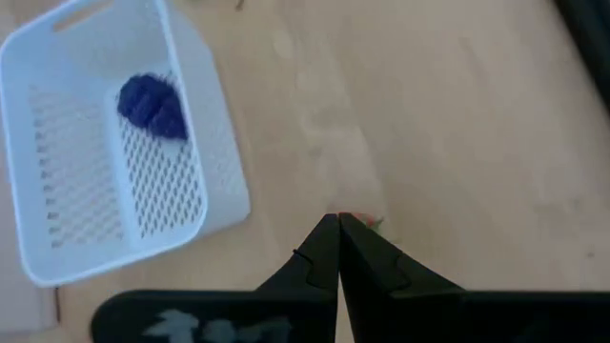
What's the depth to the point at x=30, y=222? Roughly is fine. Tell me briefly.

The point at x=30, y=222 appears at a camera distance of 22 centimeters.

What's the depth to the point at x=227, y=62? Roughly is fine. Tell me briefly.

The point at x=227, y=62 appears at a camera distance of 29 centimeters.

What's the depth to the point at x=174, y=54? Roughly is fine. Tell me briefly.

The point at x=174, y=54 appears at a camera distance of 19 centimeters.

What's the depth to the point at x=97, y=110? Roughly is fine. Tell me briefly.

The point at x=97, y=110 appears at a camera distance of 30 centimeters.

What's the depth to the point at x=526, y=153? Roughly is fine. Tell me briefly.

The point at x=526, y=153 appears at a camera distance of 22 centimeters.

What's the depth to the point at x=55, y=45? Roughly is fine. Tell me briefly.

The point at x=55, y=45 appears at a camera distance of 25 centimeters.

